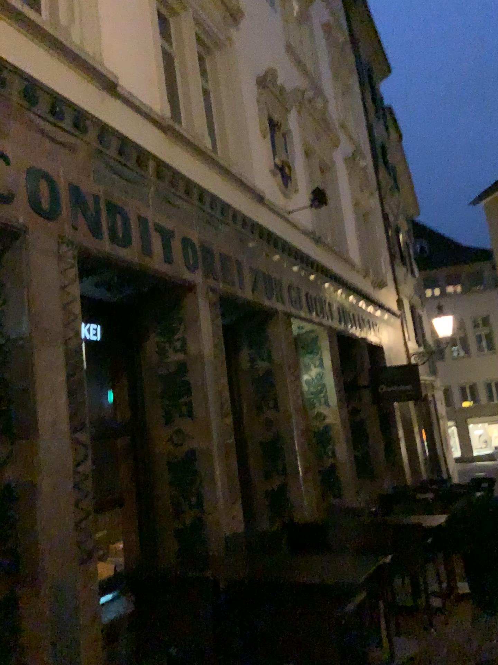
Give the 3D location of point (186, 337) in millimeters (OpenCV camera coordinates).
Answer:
(-508, 103, 4574)

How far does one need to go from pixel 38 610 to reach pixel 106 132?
305 centimetres

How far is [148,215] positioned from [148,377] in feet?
4.41

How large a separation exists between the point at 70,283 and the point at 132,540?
2.41 metres

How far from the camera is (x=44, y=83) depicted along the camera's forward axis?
344cm

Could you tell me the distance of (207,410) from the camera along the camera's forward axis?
4559 millimetres

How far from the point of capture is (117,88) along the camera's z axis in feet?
13.4

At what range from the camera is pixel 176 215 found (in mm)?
4574

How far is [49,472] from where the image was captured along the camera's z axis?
293cm

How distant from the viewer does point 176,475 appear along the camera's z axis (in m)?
4.45

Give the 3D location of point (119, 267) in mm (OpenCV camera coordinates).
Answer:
(-915, -411, 3914)

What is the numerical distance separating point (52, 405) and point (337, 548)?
2549mm

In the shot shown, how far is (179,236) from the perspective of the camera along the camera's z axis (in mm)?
4551

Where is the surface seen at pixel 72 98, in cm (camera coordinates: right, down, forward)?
(-117, -151, 366)

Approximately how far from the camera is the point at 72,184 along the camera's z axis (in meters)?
3.52

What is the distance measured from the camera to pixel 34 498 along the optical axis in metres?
2.87
